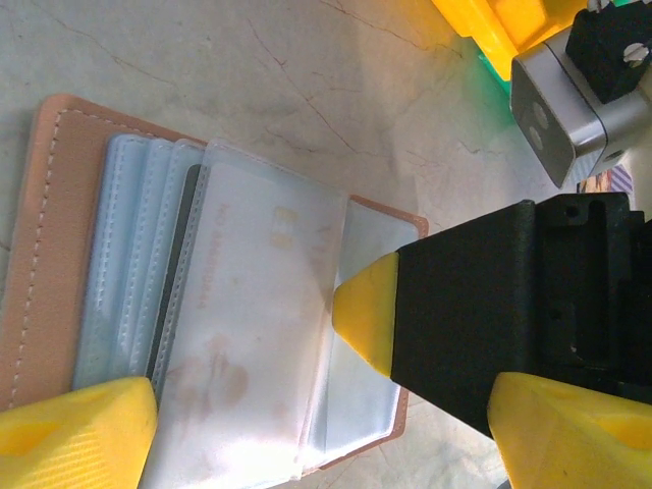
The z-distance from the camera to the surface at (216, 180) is 10.0 cm.
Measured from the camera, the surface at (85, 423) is 6.9 cm away.
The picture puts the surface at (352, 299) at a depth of 12.5 cm.
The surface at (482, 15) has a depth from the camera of 15.4 cm.
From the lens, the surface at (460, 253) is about 10.3 cm away.
